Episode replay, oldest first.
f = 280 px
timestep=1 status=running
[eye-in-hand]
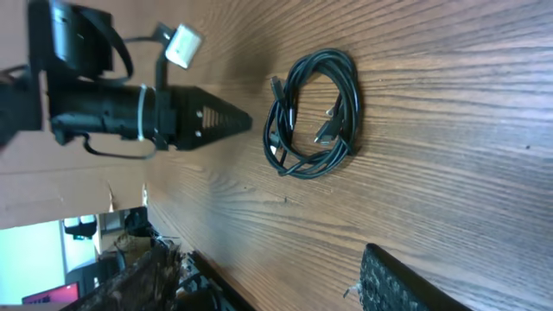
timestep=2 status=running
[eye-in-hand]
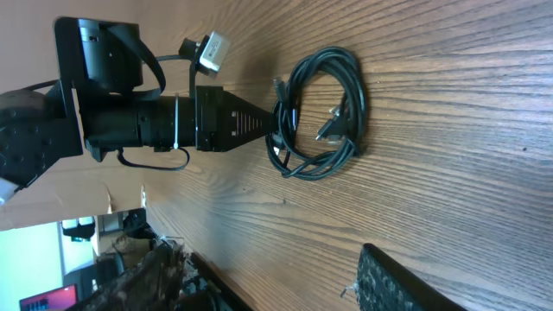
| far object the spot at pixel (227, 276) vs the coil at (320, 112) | the spot at pixel (227, 276) |
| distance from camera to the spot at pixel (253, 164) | 16.6in |
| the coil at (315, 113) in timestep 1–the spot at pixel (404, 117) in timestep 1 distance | 4.0in |
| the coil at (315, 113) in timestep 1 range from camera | 12.5in |
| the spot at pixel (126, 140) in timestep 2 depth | 11.0in |
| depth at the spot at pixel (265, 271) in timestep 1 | 16.7in |
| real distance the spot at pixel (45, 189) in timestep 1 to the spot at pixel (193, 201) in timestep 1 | 19.4in |
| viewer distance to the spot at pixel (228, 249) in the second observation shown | 19.9in |
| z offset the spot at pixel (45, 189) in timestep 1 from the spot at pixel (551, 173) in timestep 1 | 24.2in |
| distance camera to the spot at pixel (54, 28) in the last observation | 8.8in |
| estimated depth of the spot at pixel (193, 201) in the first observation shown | 24.6in |
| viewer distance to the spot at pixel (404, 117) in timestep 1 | 9.4in |
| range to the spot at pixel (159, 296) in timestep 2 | 2.9in |
